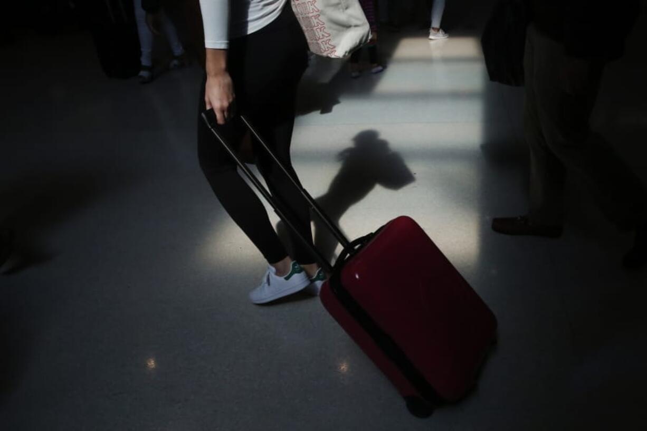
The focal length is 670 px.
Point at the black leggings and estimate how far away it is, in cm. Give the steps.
Location: (274, 120)
Endpoints: (266, 258), (268, 25)
Size in pixels = sqrt((268 - 266)^2 + (258 - 25)^2) = 233 px
Actual size ≈ 73.2 cm
Depth = focal length * actual size / size in pixels = 670 * 73.2 / 233 = 210.5 cm
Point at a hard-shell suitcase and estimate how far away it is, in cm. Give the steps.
Location: (400, 303)
Endpoints: (208, 111), (472, 385)
Size in pixels = sqrt((472 - 208)^2 + (385 - 111)^2) = 380 px
Actual size ≈ 109.5 cm
Depth = focal length * actual size / size in pixels = 670 * 109.5 / 380 = 193.1 cm
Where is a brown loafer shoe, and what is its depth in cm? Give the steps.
Location: (524, 227)
Endpoints: (492, 222), (561, 231)
Size in pixels = sqrt((561 - 492)^2 + (231 - 222)^2) = 70 px
Actual size ≈ 27.8 cm
Depth = focal length * actual size / size in pixels = 670 * 27.8 / 70 = 266.1 cm
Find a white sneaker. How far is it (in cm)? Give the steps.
Location: (279, 285)
Endpoints: (249, 297), (305, 274)
Size in pixels = sqrt((305 - 249)^2 + (297 - 274)^2) = 61 px
Actual size ≈ 21.7 cm
Depth = focal length * actual size / size in pixels = 670 * 21.7 / 61 = 238.3 cm
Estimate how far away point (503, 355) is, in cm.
220.3
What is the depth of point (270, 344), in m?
2.335
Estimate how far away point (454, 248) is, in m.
2.641
